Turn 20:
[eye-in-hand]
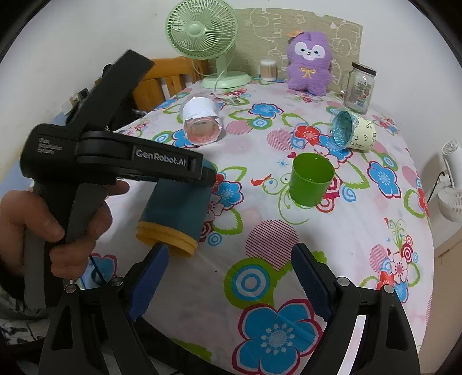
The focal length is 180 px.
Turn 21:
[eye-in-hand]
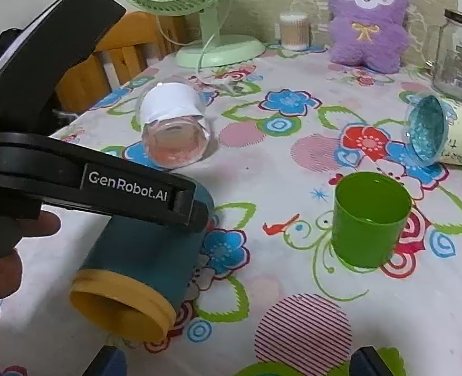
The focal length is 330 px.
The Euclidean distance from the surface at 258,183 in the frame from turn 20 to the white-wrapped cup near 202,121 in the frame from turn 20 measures 13.5 cm.
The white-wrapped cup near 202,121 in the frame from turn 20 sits 26.5 cm from the camera.
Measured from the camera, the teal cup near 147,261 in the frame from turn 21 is 16.6 cm away.
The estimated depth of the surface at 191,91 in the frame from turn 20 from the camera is 49.7 cm.
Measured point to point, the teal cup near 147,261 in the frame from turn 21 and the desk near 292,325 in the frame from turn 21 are 9.4 cm apart.
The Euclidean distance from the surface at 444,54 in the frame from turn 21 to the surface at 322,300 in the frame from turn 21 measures 43.6 cm.
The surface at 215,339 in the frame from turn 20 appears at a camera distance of 12.9 cm.
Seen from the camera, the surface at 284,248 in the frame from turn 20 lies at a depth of 18.1 cm.
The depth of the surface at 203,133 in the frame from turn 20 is 28.4 cm.
